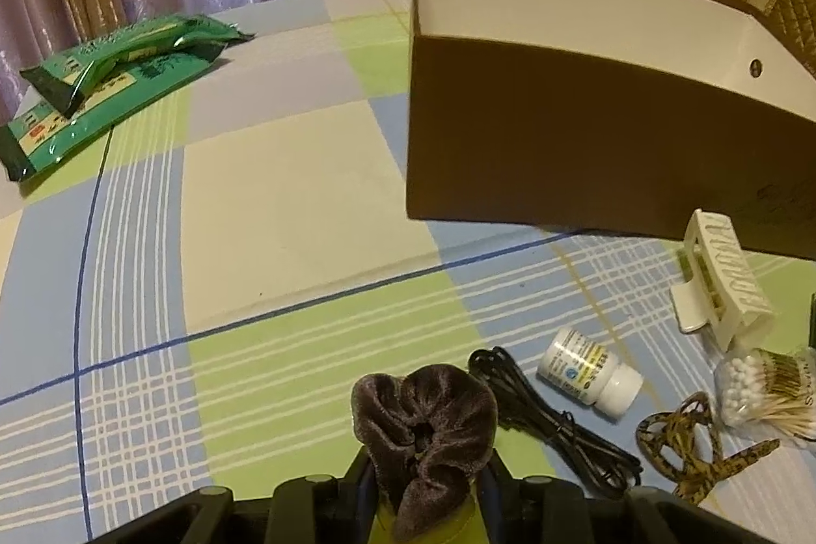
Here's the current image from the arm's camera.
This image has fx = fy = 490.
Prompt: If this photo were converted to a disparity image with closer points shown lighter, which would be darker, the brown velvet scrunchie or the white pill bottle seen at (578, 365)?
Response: the white pill bottle

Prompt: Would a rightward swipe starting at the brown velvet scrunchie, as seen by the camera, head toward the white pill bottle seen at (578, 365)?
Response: yes

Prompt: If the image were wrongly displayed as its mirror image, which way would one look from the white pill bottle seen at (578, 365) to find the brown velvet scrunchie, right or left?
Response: right

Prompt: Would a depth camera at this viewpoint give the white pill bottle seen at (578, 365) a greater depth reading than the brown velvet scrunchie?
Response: yes

